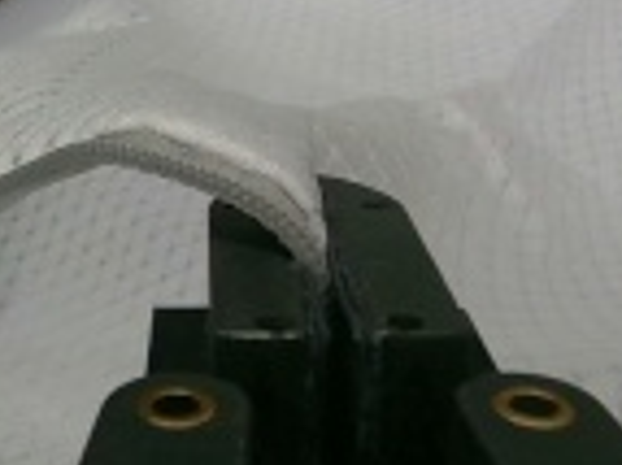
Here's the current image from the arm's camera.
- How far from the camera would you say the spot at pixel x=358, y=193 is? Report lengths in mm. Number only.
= 116
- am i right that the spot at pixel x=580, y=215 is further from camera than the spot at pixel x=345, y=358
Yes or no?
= Yes
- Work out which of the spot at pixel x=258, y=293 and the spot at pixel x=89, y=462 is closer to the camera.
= spot at pixel x=89, y=462
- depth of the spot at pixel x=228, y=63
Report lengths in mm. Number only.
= 282
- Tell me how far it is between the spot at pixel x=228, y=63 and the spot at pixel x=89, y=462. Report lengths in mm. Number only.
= 226
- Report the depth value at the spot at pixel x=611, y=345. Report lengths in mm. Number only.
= 213
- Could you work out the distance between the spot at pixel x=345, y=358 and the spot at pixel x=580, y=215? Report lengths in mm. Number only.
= 165
